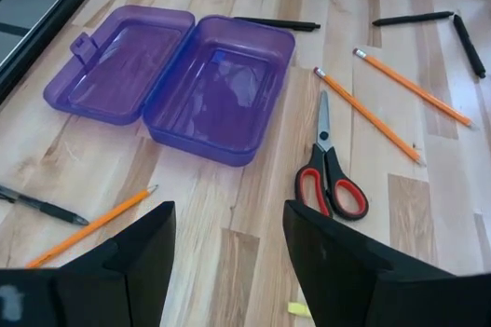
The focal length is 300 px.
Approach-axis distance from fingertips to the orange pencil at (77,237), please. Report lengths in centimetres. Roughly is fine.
16 cm
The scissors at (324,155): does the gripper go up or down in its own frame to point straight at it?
down
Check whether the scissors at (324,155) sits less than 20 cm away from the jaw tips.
nope
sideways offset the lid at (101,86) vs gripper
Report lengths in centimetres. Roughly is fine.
left by 15 cm
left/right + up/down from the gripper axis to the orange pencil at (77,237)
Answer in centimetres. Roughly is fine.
left by 14 cm, down by 12 cm
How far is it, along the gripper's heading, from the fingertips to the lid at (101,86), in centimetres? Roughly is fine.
32 cm
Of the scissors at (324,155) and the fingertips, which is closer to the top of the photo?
the scissors at (324,155)
